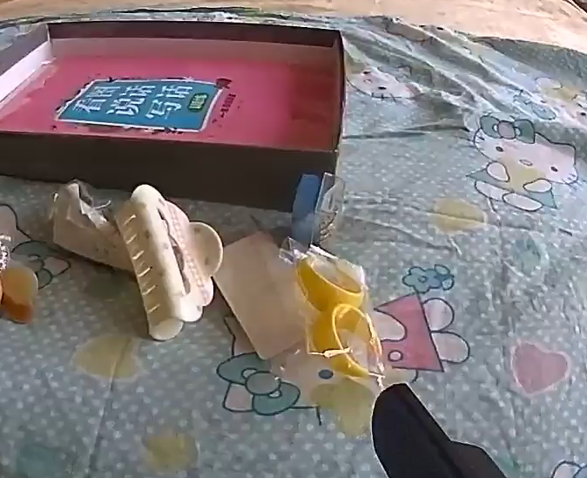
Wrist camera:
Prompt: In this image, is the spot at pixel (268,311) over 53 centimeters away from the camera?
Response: No

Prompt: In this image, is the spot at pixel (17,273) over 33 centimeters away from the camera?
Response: No

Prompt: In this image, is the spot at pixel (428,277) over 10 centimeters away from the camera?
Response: Yes

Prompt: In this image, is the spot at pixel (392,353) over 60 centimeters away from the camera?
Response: No

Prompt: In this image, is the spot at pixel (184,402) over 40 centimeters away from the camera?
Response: No

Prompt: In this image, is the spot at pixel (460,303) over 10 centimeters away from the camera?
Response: Yes

